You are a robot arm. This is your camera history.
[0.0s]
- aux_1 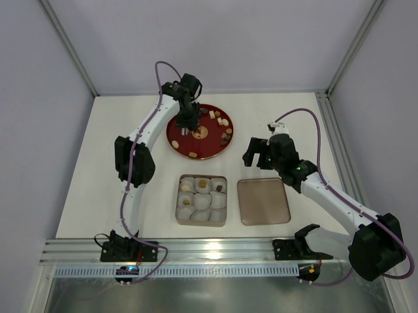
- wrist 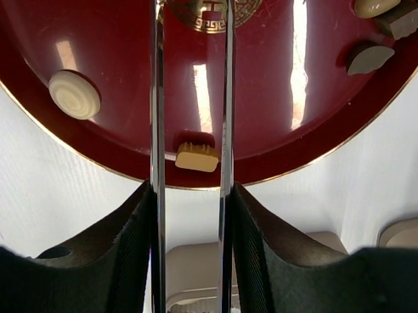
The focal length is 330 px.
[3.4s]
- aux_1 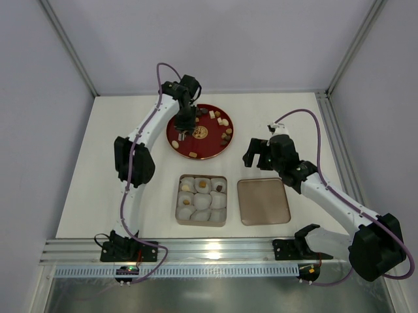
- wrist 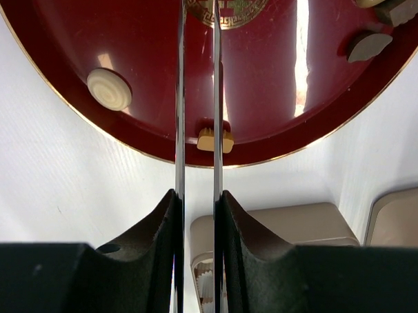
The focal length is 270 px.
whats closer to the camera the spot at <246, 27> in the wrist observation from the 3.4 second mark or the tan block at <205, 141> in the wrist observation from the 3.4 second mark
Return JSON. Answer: {"value": "spot at <246, 27> in the wrist observation from the 3.4 second mark"}
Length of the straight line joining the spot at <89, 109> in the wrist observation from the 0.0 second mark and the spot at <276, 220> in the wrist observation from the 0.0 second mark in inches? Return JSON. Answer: {"value_in": 7.0}
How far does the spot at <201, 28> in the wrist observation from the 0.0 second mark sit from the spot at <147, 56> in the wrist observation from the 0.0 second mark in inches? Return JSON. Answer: {"value_in": 1.6}
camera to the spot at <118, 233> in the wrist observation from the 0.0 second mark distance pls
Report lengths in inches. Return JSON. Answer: {"value_in": 3.4}
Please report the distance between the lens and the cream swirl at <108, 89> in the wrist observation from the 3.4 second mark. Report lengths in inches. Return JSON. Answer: {"value_in": 8.5}
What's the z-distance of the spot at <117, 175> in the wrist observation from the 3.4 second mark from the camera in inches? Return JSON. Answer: {"value_in": 11.1}
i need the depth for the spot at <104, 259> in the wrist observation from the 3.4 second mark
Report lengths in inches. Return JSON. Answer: {"value_in": 1.4}
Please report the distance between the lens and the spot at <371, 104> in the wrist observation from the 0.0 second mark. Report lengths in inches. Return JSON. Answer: {"value_in": 9.8}
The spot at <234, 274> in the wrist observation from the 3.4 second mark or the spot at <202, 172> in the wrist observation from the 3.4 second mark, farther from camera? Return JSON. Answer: {"value": "spot at <202, 172> in the wrist observation from the 3.4 second mark"}
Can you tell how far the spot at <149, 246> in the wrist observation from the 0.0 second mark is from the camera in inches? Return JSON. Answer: {"value_in": 4.3}
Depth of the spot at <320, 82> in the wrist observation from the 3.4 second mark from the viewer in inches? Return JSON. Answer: {"value_in": 9.3}
